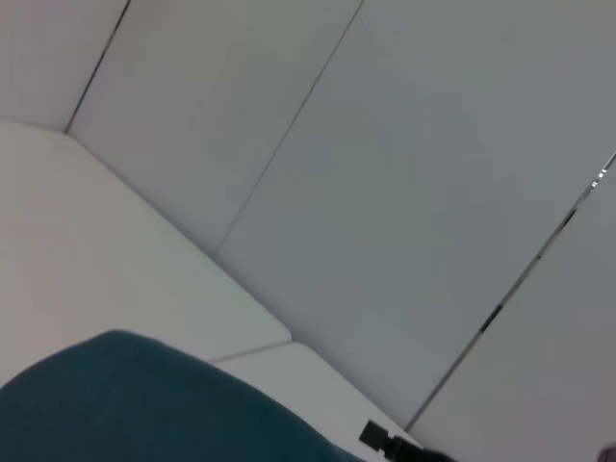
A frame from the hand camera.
Q1. Depth estimate for the surface at 193,148, please. (Unit: centimetres)
A1. about 95.5 centimetres

Q2. What's the depth of the surface at 502,105 in this frame in centimetres?
A2. about 74.0 centimetres

Q3. Depth estimate for the surface at 442,437, please. (Unit: centimetres)
A3. about 76.2 centimetres

Q4. What's the distance to the surface at 369,161 from the camera position in centimetres?
A4. about 81.7 centimetres

Q5. dist the surface at 193,148 to the surface at 214,100 in centimetres?
A5. about 8.4 centimetres

